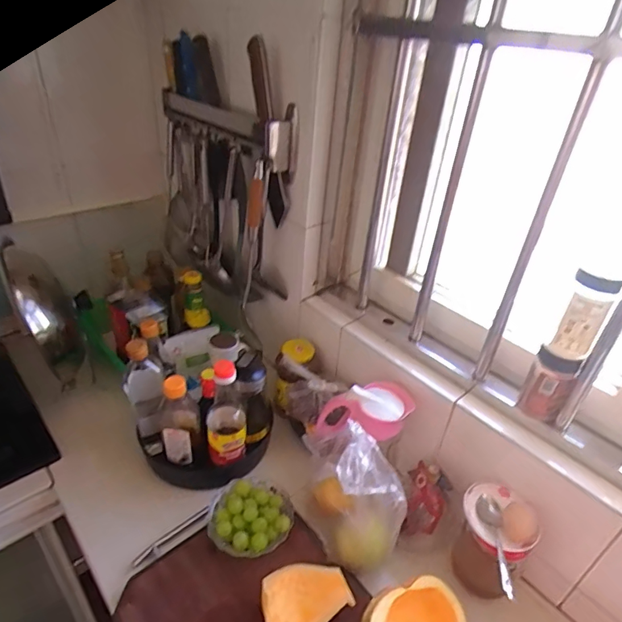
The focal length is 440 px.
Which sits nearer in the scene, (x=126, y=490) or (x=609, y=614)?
(x=609, y=614)

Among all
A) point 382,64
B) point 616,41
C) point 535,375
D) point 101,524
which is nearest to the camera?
point 616,41

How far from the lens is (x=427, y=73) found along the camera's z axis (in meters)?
0.689

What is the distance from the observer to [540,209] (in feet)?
1.828

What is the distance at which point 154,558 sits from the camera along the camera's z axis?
2.280 ft

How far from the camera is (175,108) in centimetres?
87.6

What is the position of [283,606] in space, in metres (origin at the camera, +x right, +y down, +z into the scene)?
(-0.038, 0.405, 0.607)

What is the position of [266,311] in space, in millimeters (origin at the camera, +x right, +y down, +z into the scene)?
(-99, 2, 994)

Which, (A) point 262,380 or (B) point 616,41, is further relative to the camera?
(A) point 262,380

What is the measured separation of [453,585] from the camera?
724 millimetres

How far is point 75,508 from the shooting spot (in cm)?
112.8

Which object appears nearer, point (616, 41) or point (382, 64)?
point (616, 41)

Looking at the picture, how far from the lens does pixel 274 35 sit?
2.283 feet

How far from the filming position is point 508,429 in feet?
2.310

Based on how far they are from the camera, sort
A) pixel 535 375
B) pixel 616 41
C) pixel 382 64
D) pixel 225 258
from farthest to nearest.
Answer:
pixel 225 258, pixel 382 64, pixel 535 375, pixel 616 41

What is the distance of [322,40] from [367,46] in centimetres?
8.0

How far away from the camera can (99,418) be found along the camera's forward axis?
3.598ft

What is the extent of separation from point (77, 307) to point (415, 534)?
0.775 metres

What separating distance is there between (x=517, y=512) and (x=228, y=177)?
75.2 centimetres

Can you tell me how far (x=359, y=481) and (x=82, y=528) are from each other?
0.914 meters

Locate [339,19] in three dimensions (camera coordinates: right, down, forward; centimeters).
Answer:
(4.2, -43.5, 66.1)

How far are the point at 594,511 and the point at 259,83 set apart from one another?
833 mm

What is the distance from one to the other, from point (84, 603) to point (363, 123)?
1.305 meters
